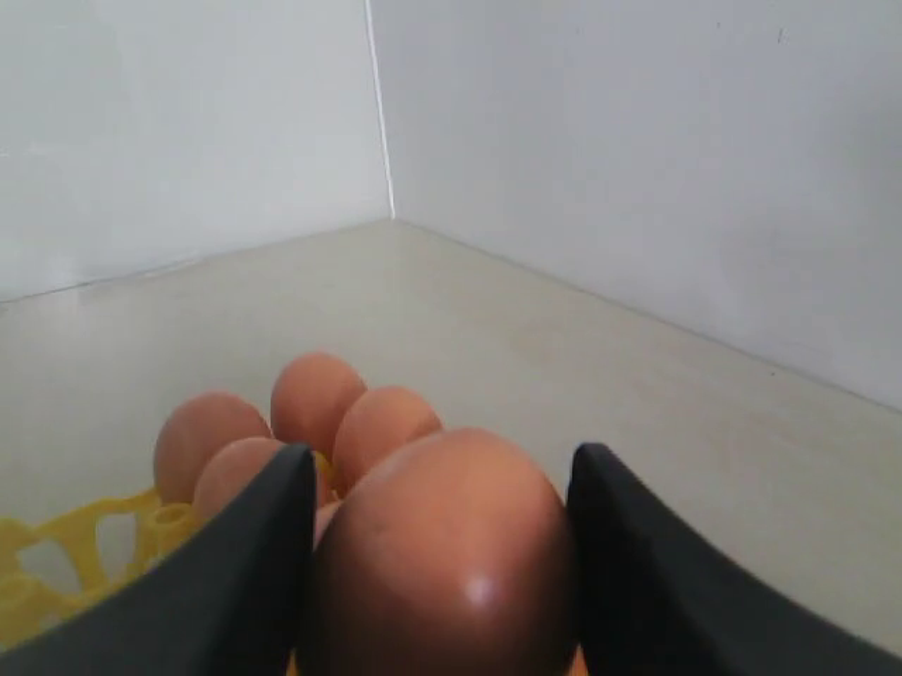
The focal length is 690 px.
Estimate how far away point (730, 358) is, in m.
0.410
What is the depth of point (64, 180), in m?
0.648
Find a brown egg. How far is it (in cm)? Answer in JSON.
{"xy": [446, 556], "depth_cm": 9.3}
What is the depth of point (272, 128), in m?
0.720
